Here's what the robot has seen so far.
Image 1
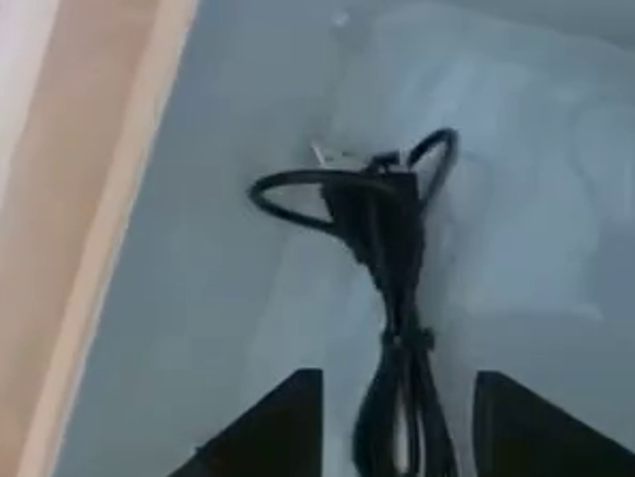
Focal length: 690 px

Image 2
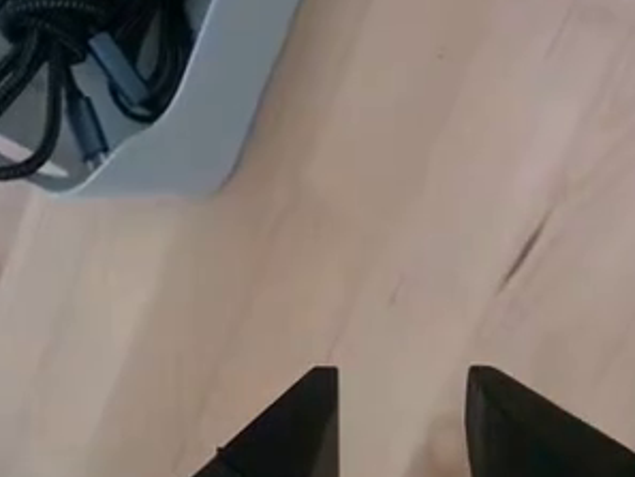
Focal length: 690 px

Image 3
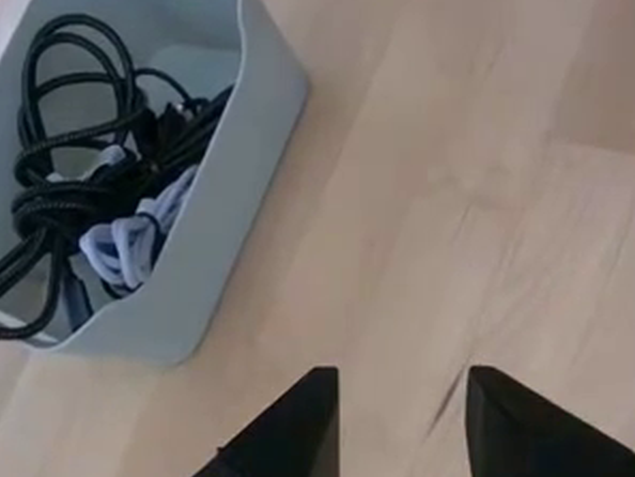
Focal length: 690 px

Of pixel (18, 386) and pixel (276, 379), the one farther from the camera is pixel (18, 386).
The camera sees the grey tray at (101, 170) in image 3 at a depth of 0.35 meters.
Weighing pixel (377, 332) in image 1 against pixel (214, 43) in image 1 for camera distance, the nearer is pixel (214, 43) in image 1.
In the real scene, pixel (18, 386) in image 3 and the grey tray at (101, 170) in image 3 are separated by 0.14 meters, point to point.
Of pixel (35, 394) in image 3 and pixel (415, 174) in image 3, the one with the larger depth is pixel (35, 394) in image 3.
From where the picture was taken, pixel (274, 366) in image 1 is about 0.24 meters away.
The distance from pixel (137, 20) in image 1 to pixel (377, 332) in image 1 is 0.15 meters.
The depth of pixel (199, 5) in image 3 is 0.38 meters.
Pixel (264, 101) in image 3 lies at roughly 0.33 meters from the camera.
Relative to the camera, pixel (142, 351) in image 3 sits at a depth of 0.32 meters.
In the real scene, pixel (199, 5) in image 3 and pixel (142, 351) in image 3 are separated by 0.19 meters, point to point.
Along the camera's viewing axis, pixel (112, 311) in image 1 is 0.18 meters out.
